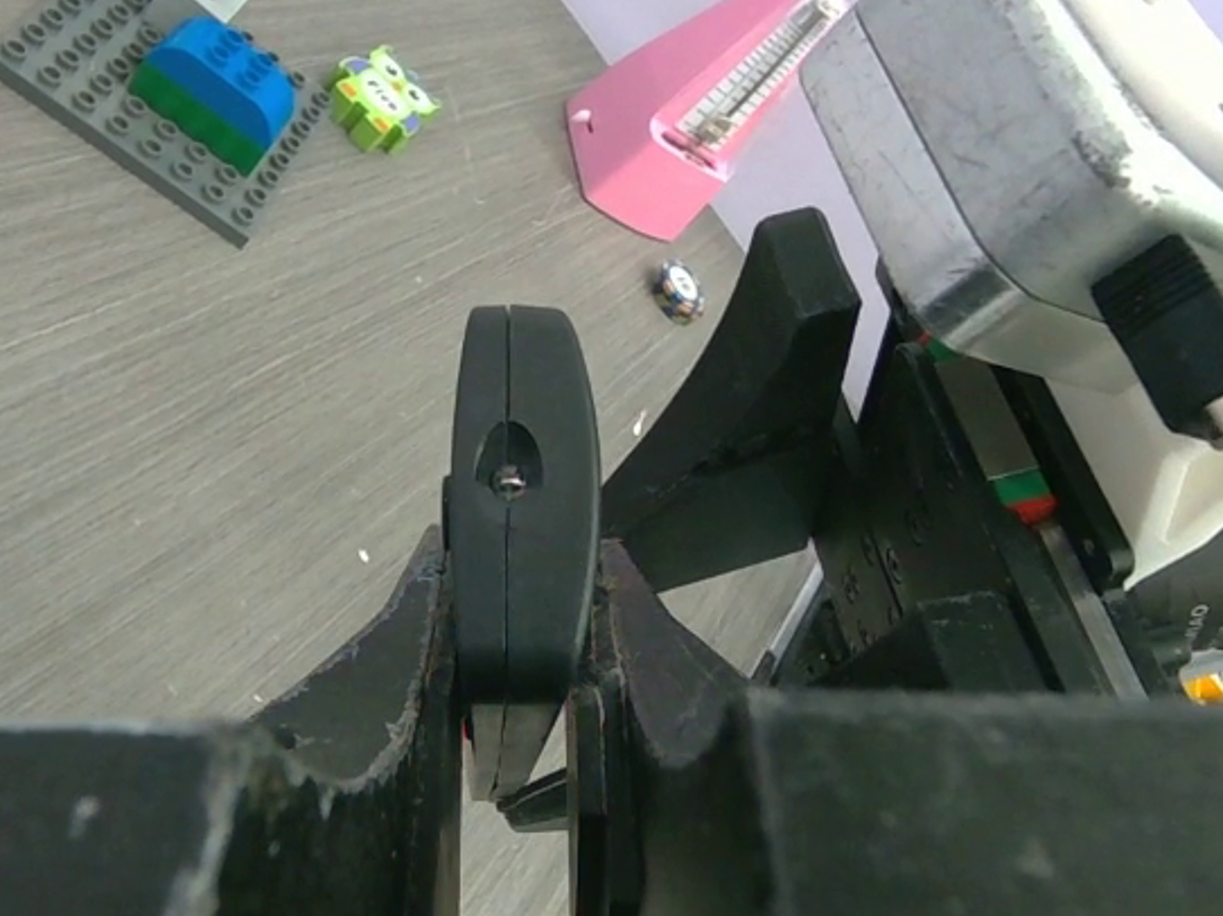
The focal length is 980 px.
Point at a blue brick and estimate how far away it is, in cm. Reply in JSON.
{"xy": [210, 64], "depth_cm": 42.6}
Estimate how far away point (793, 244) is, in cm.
15.0
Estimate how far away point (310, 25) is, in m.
0.568
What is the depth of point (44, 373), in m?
0.360
